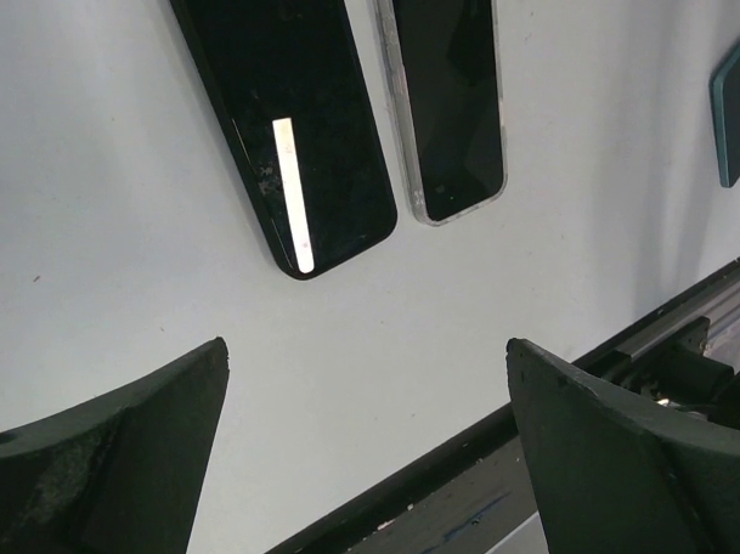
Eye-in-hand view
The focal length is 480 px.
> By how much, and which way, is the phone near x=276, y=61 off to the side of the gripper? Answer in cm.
Looks like 4.0 centimetres left.
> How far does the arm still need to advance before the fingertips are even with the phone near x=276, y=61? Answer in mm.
It's 135 millimetres.
